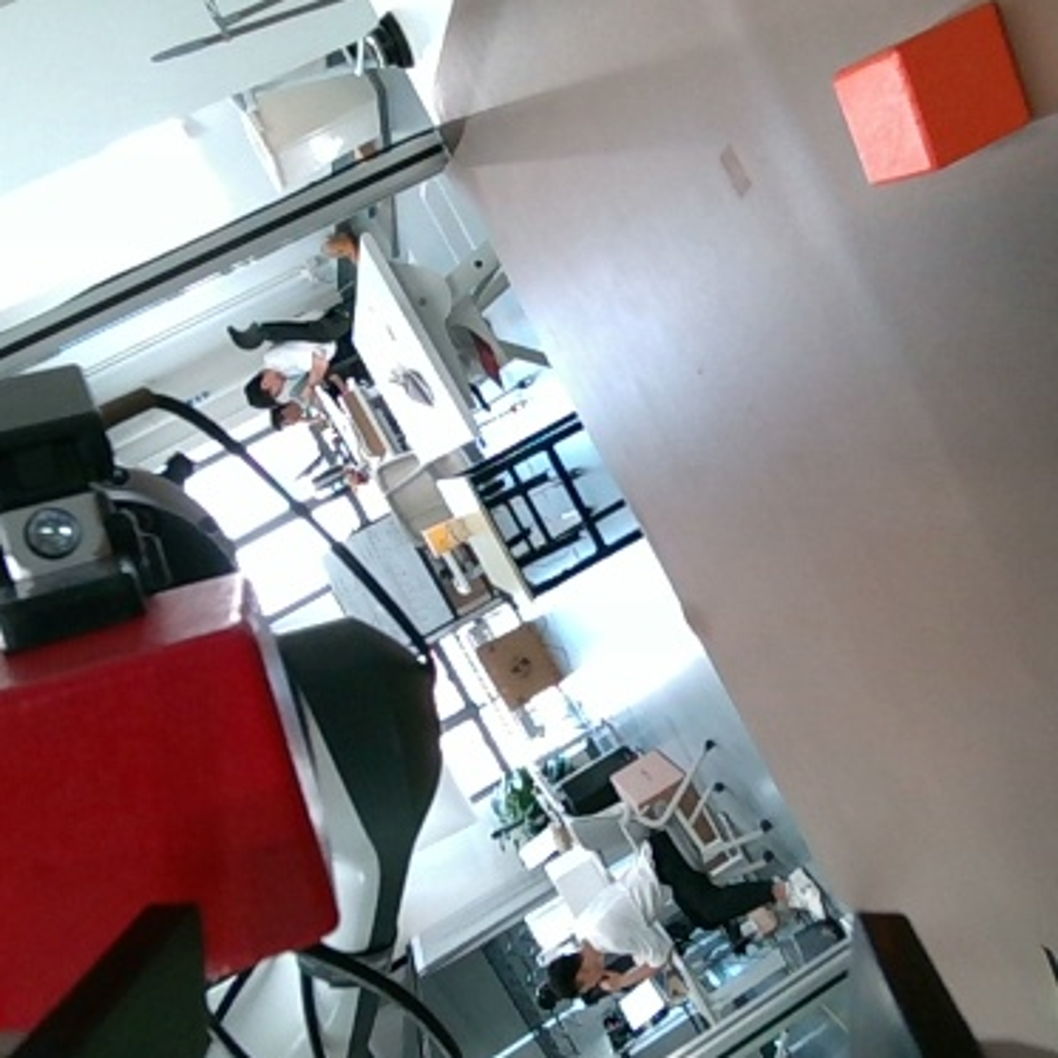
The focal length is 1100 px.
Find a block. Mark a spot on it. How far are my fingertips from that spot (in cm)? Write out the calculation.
Where the fingertips would meet: at (539, 937), depth ≈ 16.4 cm
Block: at (928, 100), depth ≈ 41.4 cm
Forward = object depth - fingertip depth = 41.4 - 16.4 = 25.0 cm
Right of the fingertips ≈ 13.1 cm
Down from the fingertips ≈ -22.5 cm
Total distance = √(forward² + right² + down²) = √(25.0² + 13.1² + (-22.5)²) = 36.1 cm
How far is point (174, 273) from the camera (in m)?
1.209
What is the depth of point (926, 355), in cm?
58.6
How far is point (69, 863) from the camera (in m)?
0.159
